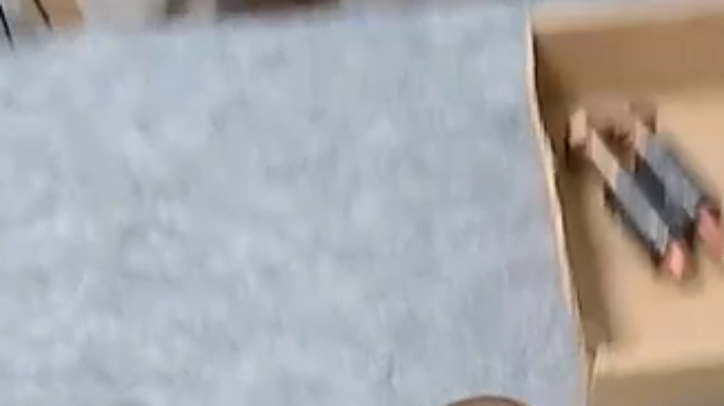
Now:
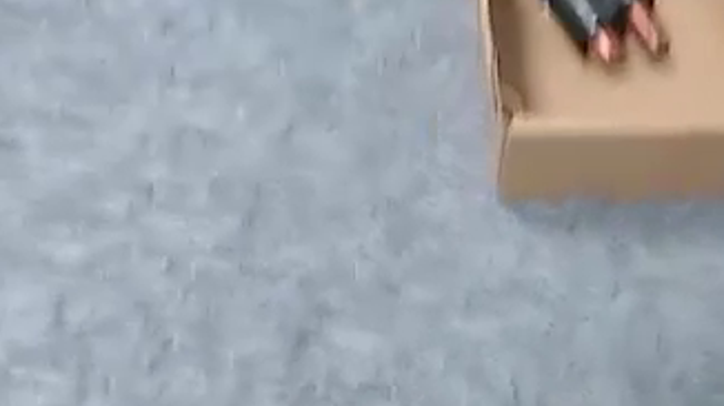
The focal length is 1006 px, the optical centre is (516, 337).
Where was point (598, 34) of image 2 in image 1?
[670, 249]
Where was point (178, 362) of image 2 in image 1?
out of view
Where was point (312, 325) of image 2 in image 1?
out of view
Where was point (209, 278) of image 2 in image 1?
out of view
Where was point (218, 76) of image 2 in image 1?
[320, 325]
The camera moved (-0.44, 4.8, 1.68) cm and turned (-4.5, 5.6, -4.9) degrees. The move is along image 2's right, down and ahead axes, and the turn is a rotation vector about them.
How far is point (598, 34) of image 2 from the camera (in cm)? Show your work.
In image 1: (670, 249)
Lens distortion: small
Without the rotation = (670, 249) rotated by (4.5, -5.6, 4.9) degrees = (582, 179)
Disparity in y = 179 - 34 = 145 px
Pixels from centre = 179 - 337 = -158 px
Depth = (focal length × move down - pixels from centre × move ahead) / disparity = (1006 × 4.8 - (-158) × 1.68) / 145 = (4828.8 - (-265.44)) / 145 = 5094.24 / 145 = 35.1 cm
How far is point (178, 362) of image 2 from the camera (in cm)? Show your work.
In image 1: out of view, so can't triangulate
Depth by eye ≈ 29.9 cm
